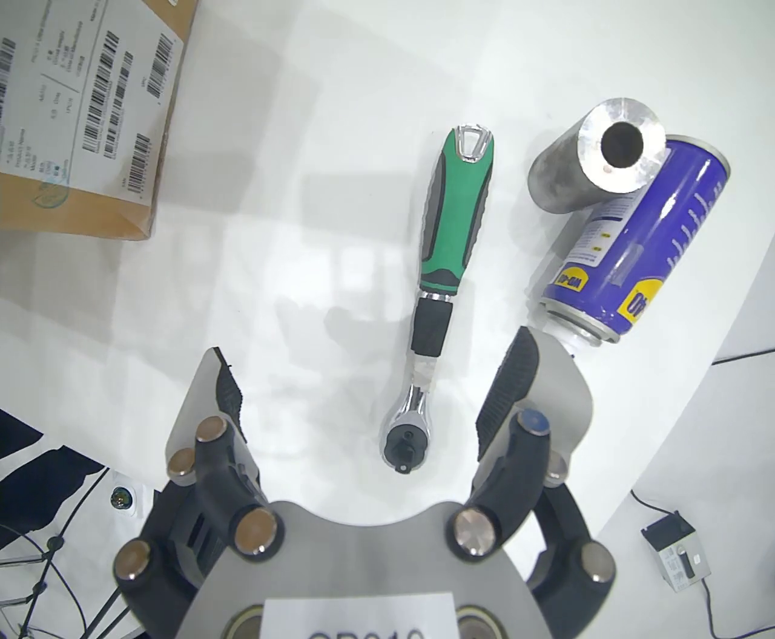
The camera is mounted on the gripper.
[request] Someone meant to say 'the right one' of the green-handled ratchet and the grey metal cylinder seen at <612, 152>, as the camera sees them, but said 'the left one' by mistake. Which did they intend, the grey metal cylinder seen at <612, 152> or the green-handled ratchet?
[reply] the grey metal cylinder
[request] If the grey metal cylinder seen at <612, 152> were spun around to face directly toward the green-handled ratchet, which side of the picture would it be facing, right or left?
[reply] left
